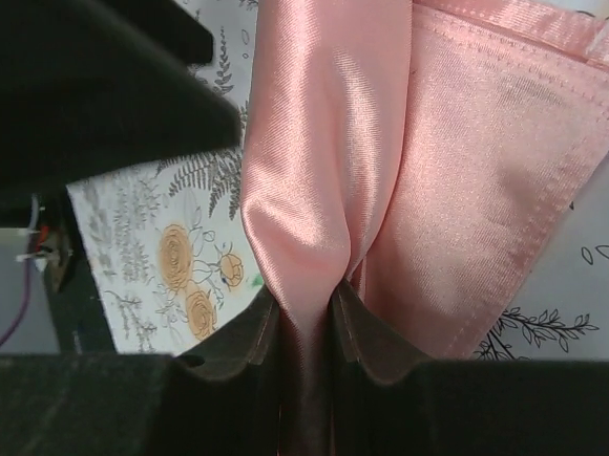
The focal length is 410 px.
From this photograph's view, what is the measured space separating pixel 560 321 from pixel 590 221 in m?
0.03

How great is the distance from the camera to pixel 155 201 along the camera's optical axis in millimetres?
262

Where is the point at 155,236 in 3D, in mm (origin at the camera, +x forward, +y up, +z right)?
(262, -5, -94)

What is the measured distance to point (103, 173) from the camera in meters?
0.10

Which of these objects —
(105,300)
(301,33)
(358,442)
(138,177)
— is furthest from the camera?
(105,300)

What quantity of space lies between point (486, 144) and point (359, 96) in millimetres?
39

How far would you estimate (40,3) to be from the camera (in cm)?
7.7

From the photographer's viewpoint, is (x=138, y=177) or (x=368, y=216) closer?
(x=368, y=216)

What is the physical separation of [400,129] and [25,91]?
98 mm

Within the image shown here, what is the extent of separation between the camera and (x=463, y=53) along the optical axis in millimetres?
123

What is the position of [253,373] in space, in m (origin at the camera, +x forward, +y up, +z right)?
(0.065, -0.023, -0.008)

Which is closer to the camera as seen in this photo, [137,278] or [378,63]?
[378,63]

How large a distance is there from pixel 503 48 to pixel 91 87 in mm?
107

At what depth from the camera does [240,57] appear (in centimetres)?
20.0

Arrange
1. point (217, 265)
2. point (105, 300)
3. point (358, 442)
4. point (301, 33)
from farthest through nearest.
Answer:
point (105, 300)
point (217, 265)
point (301, 33)
point (358, 442)

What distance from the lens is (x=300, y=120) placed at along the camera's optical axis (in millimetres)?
115

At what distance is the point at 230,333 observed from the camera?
9.1 cm

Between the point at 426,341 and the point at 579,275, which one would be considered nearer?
the point at 579,275

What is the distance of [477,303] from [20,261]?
57.2cm

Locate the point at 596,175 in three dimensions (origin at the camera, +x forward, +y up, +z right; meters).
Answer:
(0.099, 0.013, 0.072)

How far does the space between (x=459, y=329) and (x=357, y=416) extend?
0.08 meters

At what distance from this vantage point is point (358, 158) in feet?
0.41

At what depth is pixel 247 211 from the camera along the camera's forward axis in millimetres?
117
